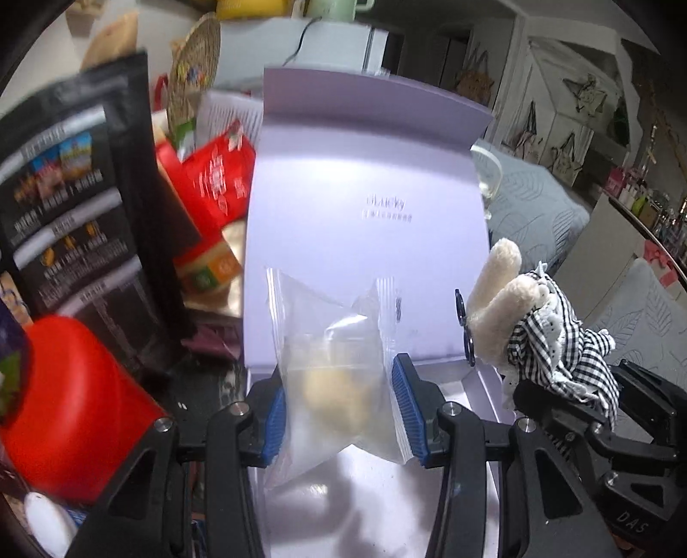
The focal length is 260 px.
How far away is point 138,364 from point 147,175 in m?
0.14

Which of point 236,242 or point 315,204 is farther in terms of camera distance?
point 236,242

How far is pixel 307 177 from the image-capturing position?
0.20 meters

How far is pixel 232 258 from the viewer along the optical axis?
18.7cm

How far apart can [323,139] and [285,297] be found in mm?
170

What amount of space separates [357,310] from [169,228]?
0.456ft

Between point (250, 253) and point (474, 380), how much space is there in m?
0.25

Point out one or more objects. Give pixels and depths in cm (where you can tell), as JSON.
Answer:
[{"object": "open lilac box", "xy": [365, 180], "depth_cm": 21.0}, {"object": "clear bag", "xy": [335, 378]}]

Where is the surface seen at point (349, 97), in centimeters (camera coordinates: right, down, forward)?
(0.6, -17.1, 18.8)

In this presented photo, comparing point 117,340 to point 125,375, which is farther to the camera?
point 117,340

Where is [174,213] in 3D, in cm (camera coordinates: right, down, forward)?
(-11.2, -5.1, 14.4)

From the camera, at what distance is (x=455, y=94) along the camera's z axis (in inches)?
60.69

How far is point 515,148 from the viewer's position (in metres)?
1.39

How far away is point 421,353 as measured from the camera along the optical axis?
0.21 metres

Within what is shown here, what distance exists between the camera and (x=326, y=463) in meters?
0.18

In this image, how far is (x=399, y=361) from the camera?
0.354 ft

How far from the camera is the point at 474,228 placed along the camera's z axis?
0.23 m

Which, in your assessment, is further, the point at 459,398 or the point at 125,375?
the point at 459,398
